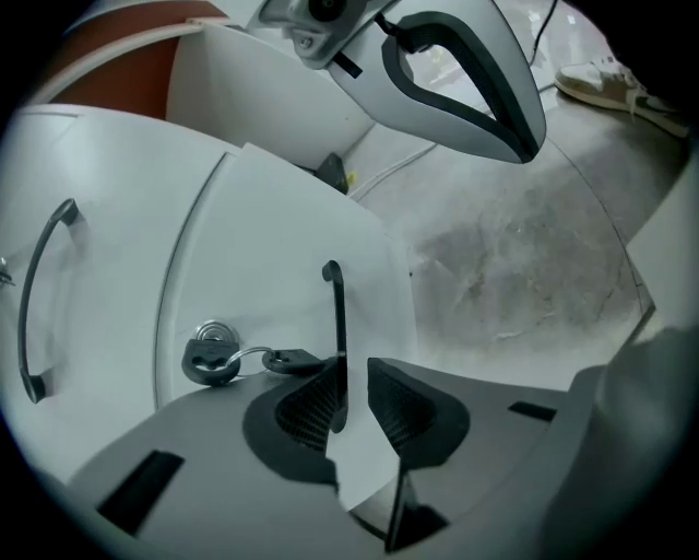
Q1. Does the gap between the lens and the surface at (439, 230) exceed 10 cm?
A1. Yes

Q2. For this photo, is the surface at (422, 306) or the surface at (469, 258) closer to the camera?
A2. The surface at (469, 258)

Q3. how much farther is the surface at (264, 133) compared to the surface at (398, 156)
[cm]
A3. 13.2 cm

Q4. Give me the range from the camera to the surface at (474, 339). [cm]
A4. 17.3 cm

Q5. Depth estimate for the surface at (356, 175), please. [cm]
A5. 45.3 cm

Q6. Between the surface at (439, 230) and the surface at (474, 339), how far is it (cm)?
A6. 16.6 cm

